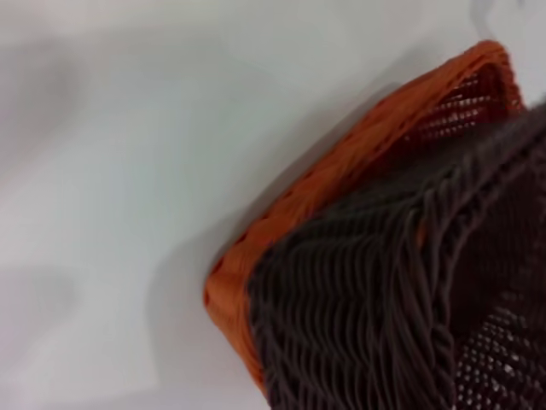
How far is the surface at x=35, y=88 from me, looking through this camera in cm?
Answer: 26 cm
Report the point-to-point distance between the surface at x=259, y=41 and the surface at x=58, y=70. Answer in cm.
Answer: 13 cm
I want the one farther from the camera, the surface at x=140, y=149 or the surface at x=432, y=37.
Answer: the surface at x=432, y=37
